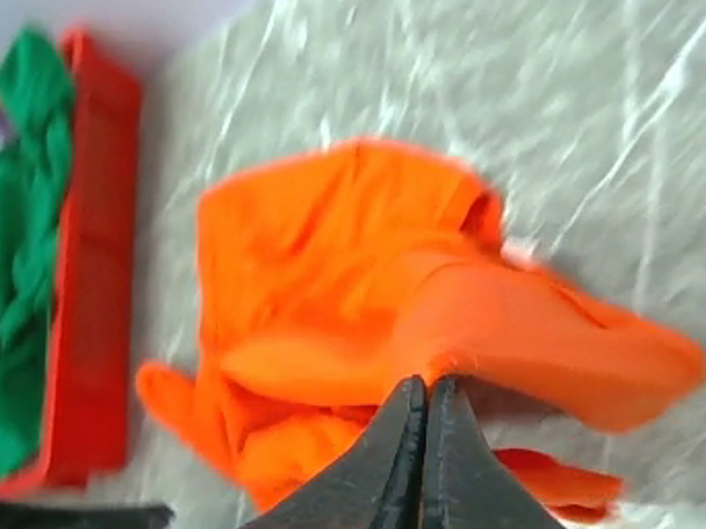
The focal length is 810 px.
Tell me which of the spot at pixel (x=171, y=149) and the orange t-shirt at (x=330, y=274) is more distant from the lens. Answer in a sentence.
That would be the spot at pixel (x=171, y=149).
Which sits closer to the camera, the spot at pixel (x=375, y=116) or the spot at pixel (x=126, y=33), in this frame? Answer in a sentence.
It's the spot at pixel (x=375, y=116).
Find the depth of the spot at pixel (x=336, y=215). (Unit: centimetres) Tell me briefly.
Close to 58.4 cm.
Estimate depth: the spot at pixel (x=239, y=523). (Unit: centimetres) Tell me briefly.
Around 59.3 cm.
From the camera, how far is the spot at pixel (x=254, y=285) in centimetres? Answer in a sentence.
It's 61.1 cm away.
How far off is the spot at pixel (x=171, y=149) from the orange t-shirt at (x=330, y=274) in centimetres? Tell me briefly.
roughly 29.3 cm
